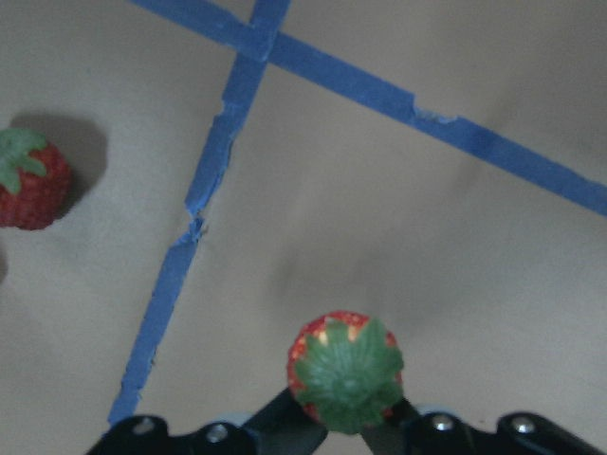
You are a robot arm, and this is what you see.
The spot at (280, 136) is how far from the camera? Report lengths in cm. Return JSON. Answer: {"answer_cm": 14.9}
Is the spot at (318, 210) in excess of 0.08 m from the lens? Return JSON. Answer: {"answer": true}
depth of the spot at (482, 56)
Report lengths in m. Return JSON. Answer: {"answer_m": 0.142}
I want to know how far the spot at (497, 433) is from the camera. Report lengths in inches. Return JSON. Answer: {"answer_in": 4.3}
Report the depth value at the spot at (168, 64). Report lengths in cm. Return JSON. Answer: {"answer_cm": 14.0}
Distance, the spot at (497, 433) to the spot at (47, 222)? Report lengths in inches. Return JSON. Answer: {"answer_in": 5.8}
